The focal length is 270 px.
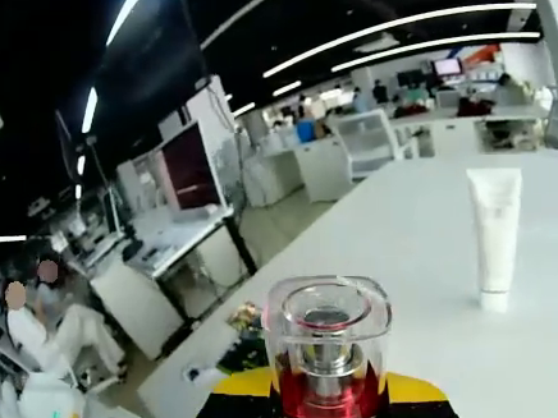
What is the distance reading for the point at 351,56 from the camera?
438.7 cm

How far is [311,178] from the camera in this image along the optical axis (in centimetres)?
301.9

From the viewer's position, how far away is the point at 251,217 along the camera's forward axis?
3635 millimetres

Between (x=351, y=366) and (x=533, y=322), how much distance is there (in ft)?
1.042

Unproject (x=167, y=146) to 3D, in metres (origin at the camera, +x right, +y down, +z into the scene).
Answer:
(-0.336, -0.192, 0.747)

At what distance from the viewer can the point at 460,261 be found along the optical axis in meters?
0.364

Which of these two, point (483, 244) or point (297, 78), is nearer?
point (483, 244)

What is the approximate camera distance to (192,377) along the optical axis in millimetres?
360

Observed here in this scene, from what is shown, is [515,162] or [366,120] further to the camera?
[366,120]

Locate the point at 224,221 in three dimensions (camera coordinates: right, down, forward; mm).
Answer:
(-133, 29, 653)

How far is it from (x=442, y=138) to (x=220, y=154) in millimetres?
3140

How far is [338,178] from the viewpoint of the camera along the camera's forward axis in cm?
277.1

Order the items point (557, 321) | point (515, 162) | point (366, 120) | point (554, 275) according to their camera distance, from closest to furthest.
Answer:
point (557, 321) < point (554, 275) < point (515, 162) < point (366, 120)

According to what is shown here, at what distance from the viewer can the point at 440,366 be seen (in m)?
0.221

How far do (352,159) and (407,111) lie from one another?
1.320m

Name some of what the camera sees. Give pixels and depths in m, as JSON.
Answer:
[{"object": "tall white bottle", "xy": [326, 357], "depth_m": 0.069}, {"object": "white tube", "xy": [494, 233], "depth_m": 0.217}]

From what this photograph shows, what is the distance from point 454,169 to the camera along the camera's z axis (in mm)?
756

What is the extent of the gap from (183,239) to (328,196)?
8.191ft
